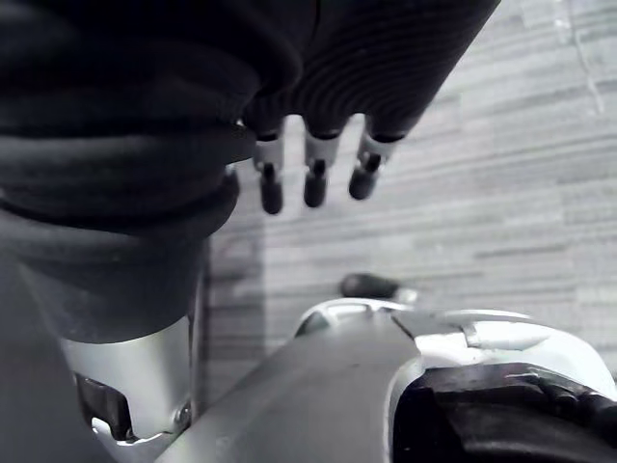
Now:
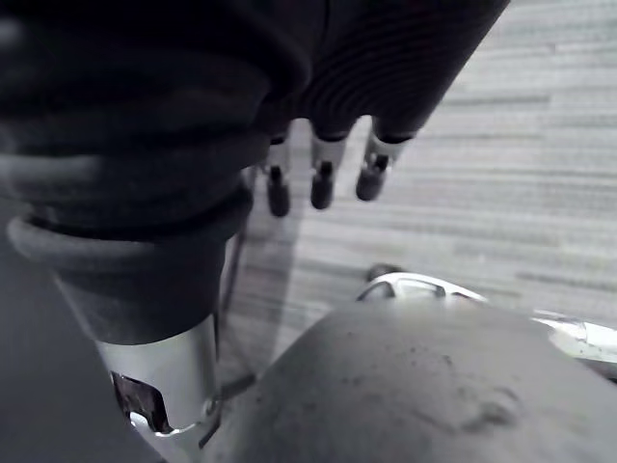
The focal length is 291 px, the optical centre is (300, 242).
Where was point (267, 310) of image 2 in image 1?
[248, 348]
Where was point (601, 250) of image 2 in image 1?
[539, 216]
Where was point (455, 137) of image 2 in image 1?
hidden
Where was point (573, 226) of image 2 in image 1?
[509, 201]
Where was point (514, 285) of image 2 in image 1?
[475, 266]
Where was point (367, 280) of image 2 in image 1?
[342, 293]
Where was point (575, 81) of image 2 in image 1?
[476, 78]
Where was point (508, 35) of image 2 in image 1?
hidden
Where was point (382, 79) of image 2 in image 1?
on the gripper
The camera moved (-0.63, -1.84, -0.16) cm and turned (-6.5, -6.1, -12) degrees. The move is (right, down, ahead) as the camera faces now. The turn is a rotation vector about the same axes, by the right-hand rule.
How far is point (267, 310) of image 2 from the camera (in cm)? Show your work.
In image 1: (248, 348)
Lens distortion: small
With the camera's turn undone = (248, 348) rotated by (6.5, 6.1, 12) degrees = (264, 302)
Parallax in y = 302 - 310 = -8 px, too small to triangulate
Depth ≈ 67.1 cm
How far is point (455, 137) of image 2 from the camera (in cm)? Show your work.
In image 1: hidden, so can't triangulate
Depth ≈ 55.1 cm
